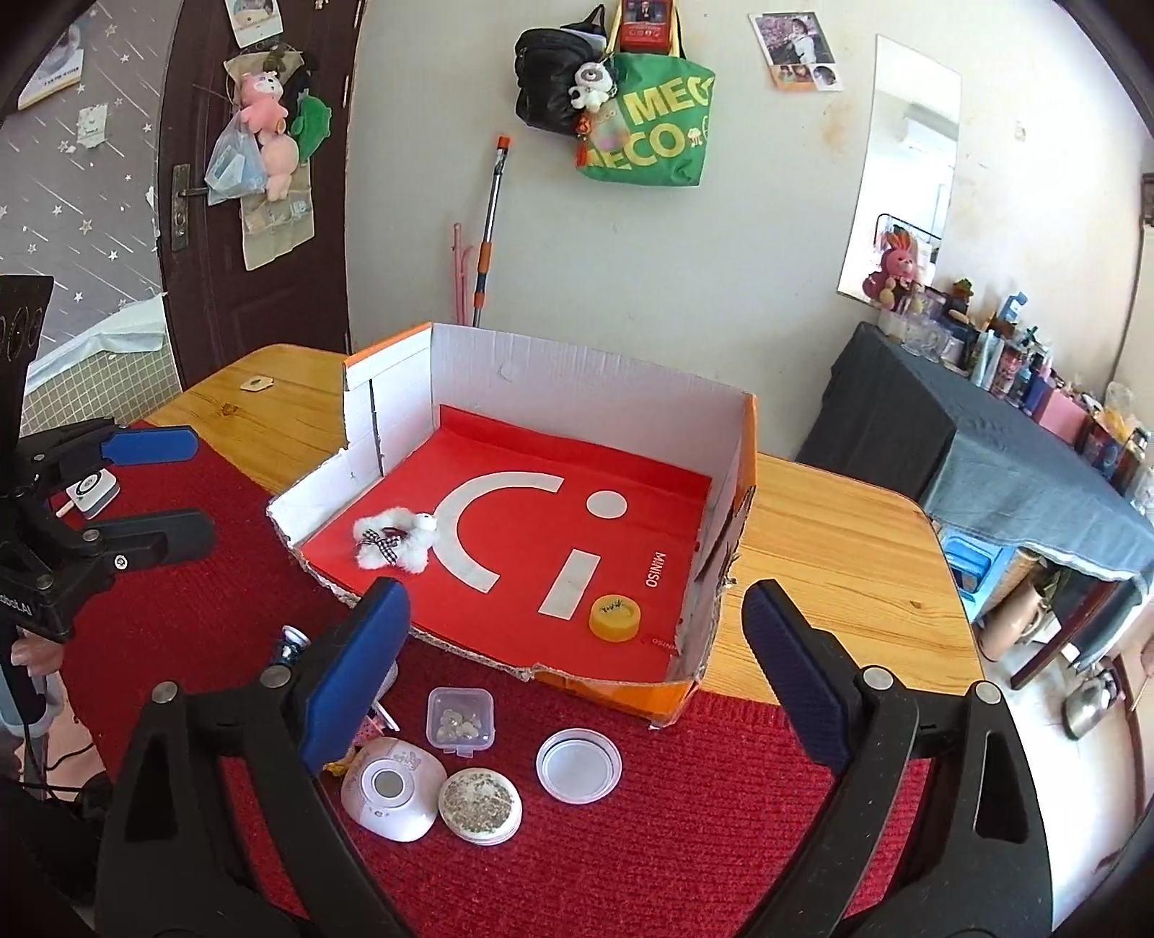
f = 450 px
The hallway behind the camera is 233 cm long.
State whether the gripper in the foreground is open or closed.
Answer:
It is open.
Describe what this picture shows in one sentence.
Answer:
A black and blue gripper reaches over a table with a red cloth, where an open cardboard box with a red base holds a fluffy white toy and a round yellow object, in a room with bags hanging on the wall.
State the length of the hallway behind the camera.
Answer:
The hallway is 233 cm long.
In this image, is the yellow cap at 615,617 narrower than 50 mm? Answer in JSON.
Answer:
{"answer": true}
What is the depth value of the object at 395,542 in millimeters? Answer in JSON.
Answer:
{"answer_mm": 267}
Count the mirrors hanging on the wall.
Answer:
There is one mirror on the wall.
